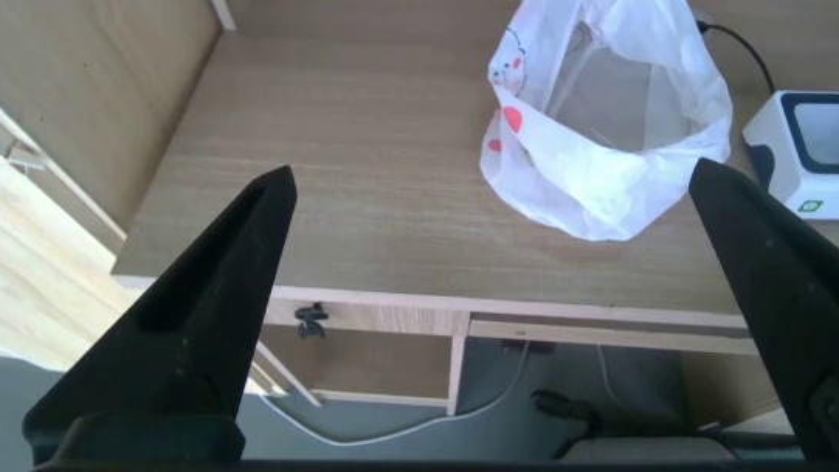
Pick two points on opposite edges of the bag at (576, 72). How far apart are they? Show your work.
Real size ≈ 23.2 cm
Edge pixels: (520, 7), (682, 193)
Size in pixels = √((682 - 520)² + (193 - 7)²) = 247 px
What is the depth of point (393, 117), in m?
0.545
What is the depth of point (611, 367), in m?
1.091
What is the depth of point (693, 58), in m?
0.525
